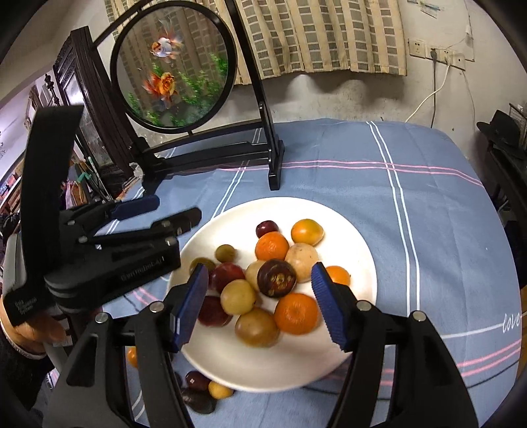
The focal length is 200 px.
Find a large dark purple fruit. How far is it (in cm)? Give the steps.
Pixel: (277, 277)
Edge pixels: (272, 297), (280, 260)
Apparent span = sqrt((280 - 272)**2 + (297 - 260)**2) = 38 px
True span ~ 3.9 cm
Distance from the camera = focal length * true span / apparent span = 200 * 3.9 / 38 = 20.5 cm
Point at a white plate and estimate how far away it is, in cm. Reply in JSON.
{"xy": [299, 360], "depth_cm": 16.6}
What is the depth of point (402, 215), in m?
0.240
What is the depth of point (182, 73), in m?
0.290
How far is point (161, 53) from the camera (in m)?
0.256
